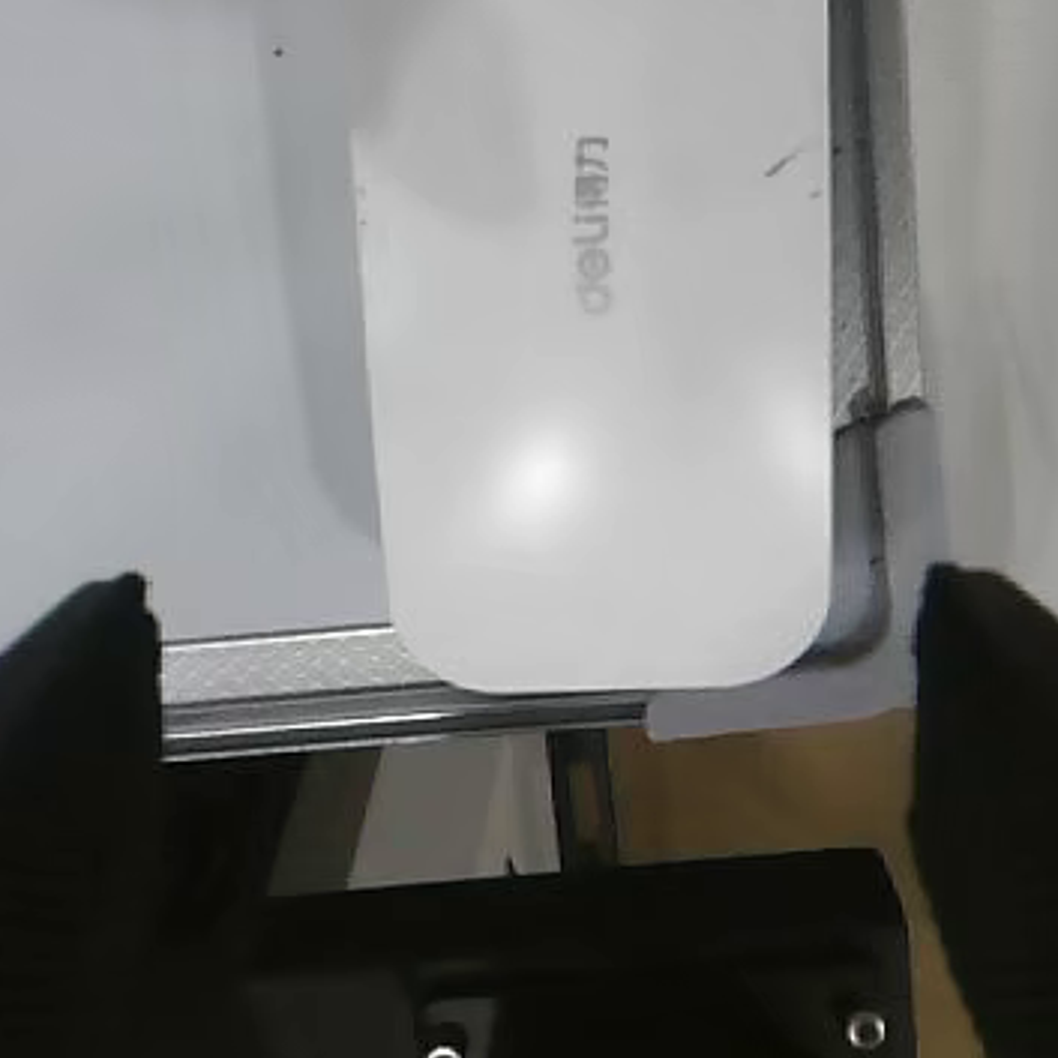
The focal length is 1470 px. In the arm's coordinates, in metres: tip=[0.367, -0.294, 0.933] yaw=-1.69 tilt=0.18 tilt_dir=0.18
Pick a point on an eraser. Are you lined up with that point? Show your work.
Eraser: at (585, 193)
Where the gripper would land: (549, 395)
Gap right in the image ≈ 0.005 m
Gap up in the image ≈ 0.028 m
Image right, in the arm's axes = (cos(yaw), sin(yaw)) = (cos(-1.69), sin(-1.69)) = (-0.119, -0.993)
Image up, in the arm's axes = (-sin(yaw), cos(yaw)) = (0.993, -0.119)
Move = gap right · image right + gap up · image up = 0.005 · (-0.119, -0.993) + 0.028 · (0.993, -0.119) = (0.027, -0.008) m
Target = tip + move = (0.367, -0.294) + (0.027, -0.008) = (0.394, -0.302) m
Length of the move = √(0.027² + (-0.008)²) = 0.028 m
Lined up (within 0.02 m)? 0.028 ≥ 0.02, so no
